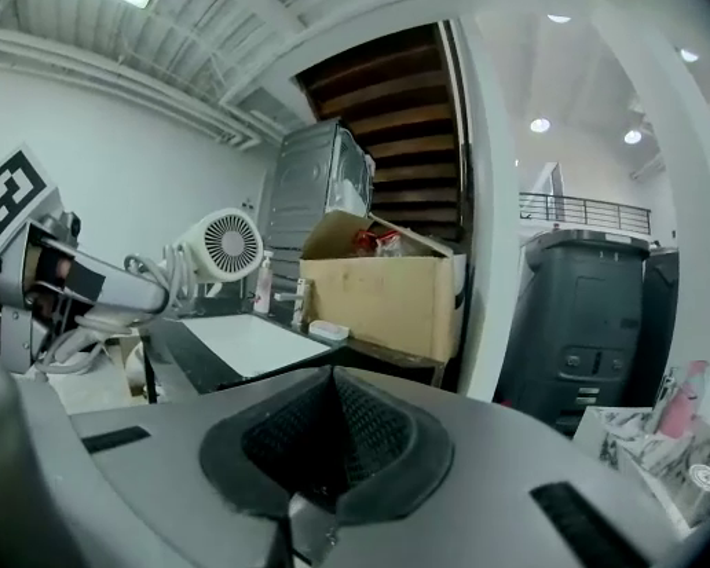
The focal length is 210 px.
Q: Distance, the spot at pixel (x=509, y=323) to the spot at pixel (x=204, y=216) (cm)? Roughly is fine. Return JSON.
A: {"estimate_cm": 279}
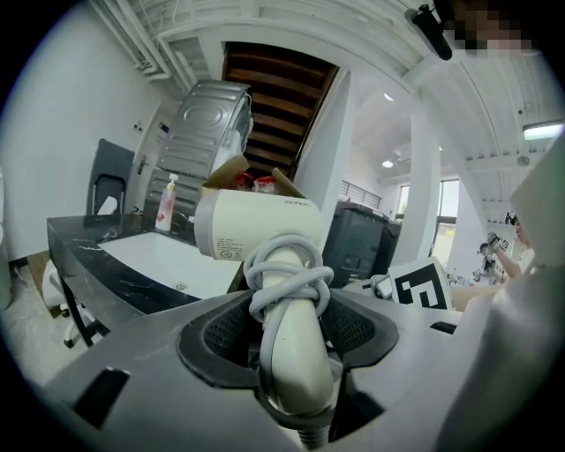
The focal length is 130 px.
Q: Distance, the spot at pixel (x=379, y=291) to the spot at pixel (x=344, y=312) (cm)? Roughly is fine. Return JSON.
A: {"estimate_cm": 11}
